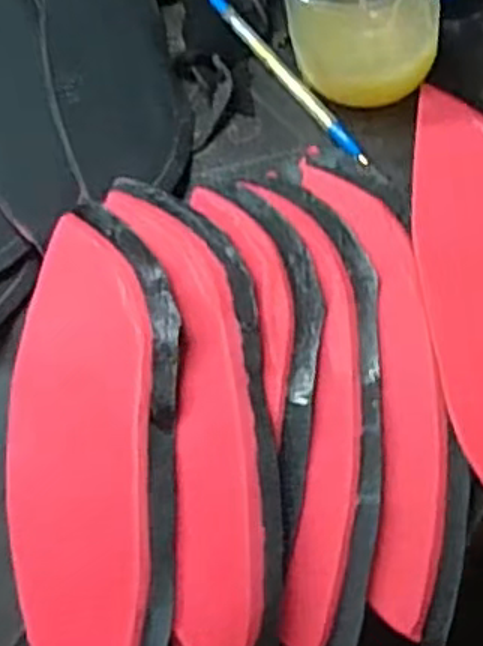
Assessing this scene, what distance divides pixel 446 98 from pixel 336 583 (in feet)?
0.80

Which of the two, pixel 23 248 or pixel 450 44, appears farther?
pixel 450 44

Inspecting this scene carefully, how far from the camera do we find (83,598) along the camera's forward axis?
31.7 centimetres

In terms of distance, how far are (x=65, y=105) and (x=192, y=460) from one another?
0.665 ft

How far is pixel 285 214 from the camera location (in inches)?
15.54

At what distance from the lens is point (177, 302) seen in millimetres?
359

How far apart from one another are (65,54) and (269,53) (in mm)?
106

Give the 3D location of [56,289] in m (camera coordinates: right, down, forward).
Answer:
(-0.077, -0.014, 0.375)

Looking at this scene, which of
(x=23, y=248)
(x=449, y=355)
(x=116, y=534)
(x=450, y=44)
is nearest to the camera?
(x=116, y=534)

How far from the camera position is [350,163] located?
16.94 inches

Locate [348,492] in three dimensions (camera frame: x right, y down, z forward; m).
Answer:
(0.042, 0.066, 0.333)

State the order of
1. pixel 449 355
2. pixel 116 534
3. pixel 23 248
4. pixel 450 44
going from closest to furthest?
pixel 116 534
pixel 449 355
pixel 23 248
pixel 450 44

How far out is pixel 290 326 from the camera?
0.36m

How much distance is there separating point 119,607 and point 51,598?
0.083 feet

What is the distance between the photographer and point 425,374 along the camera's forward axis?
1.159 feet

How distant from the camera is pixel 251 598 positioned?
1.037 feet

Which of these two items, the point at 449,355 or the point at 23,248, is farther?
the point at 23,248

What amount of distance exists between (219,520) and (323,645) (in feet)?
0.20

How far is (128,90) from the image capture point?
457 millimetres

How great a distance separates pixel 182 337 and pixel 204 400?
0.03m

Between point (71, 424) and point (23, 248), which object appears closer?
point (71, 424)

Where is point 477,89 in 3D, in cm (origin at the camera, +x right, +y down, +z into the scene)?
(12.3, -12.0, 44.0)

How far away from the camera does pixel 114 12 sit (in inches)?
19.15
